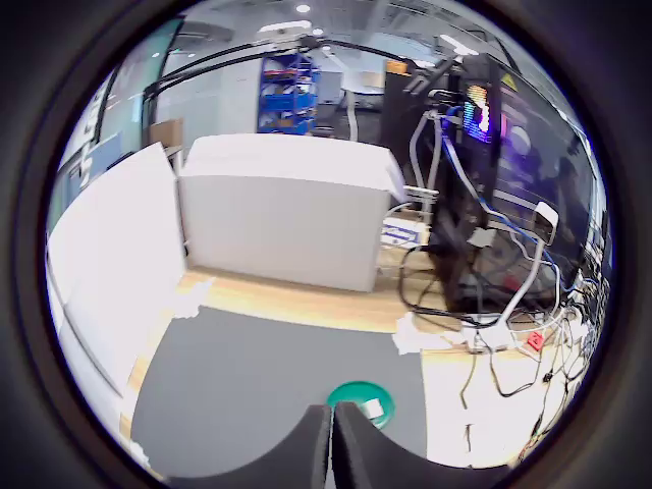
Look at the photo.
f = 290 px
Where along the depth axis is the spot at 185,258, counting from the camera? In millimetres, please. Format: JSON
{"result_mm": 533}
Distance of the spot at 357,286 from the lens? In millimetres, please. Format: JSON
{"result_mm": 500}
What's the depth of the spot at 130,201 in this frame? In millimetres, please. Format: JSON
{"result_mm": 296}
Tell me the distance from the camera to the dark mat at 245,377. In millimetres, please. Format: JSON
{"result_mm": 329}
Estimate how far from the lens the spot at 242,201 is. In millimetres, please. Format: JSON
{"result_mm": 429}
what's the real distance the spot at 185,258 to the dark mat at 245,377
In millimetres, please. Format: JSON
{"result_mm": 316}
